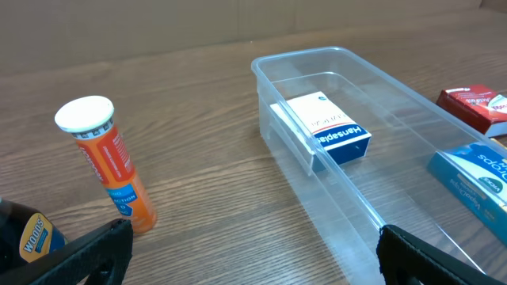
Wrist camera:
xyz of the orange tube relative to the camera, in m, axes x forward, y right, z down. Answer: (0.161, -0.108, -0.016)
